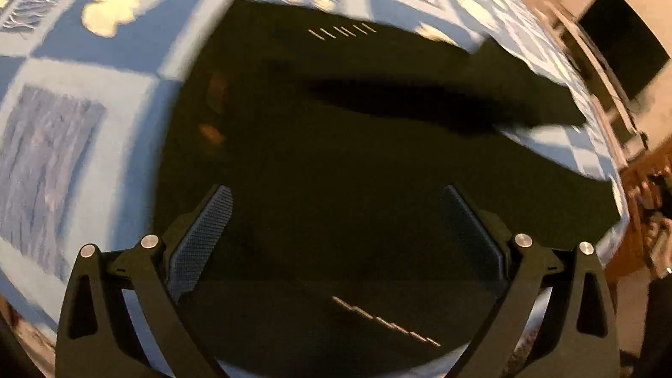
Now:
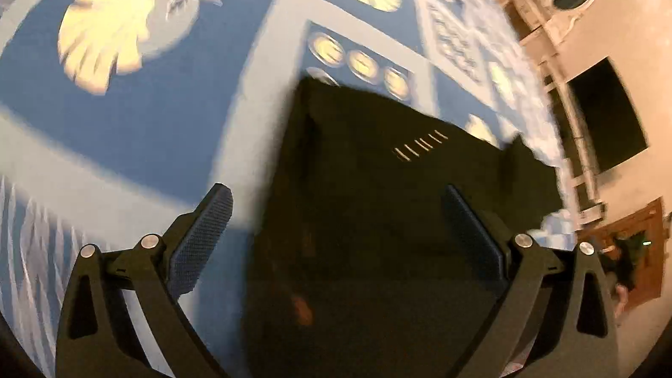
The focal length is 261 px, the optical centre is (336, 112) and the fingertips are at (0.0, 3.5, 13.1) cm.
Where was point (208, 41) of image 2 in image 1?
[176, 0]
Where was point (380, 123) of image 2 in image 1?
[294, 17]
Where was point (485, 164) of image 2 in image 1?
[425, 51]
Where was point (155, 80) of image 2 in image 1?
[143, 23]
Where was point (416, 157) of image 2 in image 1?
[332, 38]
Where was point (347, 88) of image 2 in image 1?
[268, 3]
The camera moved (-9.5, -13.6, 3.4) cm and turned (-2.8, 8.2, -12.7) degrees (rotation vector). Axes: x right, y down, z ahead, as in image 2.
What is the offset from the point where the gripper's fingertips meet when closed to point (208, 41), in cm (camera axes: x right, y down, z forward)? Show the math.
Match in image 1: (176, 0)
Lens distortion: too large to triangulate
Depth by eye ≈ 17.9 cm
Right of the camera ≈ -9.9 cm
Down from the camera ≈ -5.5 cm
Offset = (right, down, depth) − fingertips = (-9.9, -5.5, 17.9) − (0.0, 3.5, 13.1) = (-9.9, -9.0, 4.8) cm
If I closed now, would that point be between the fingertips? no
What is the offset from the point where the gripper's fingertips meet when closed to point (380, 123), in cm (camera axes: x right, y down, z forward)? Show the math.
Match in image 1: (294, 17)
Lens distortion: small
Without the rotation = (294, 17) rotated by (2.8, -8.2, 12.7) degrees = (278, -12)
Shift in y = -12 − 123 = -135 px
Pixels from centre = -12 − 112 = -124 px
Depth = (focal length × move down − pixels from centre × move ahead) ÷ shift = (261 × (-13.6) − (-124) × 3.4) ÷ (-135) = (-3549.6 − (-421.6)) ÷ (-135) = -3128 ÷ (-135) = 23.2 cm
Right of the camera = (x − centre x) × depth ÷ focal length = (380 − 336) × 23.2 ÷ 261 = 3.9 cm
Down from the camera = (y − centre y) × depth ÷ focal length = (123 − 112) × 23.2 ÷ 261 = 1.0 cm
Offset = (right, down, depth) − fingertips = (3.9, 1.0, 23.2) − (0.0, 3.5, 13.1) = (3.9, -2.5, 10.1) cm
If I closed now, would that point be between the fingertips? no
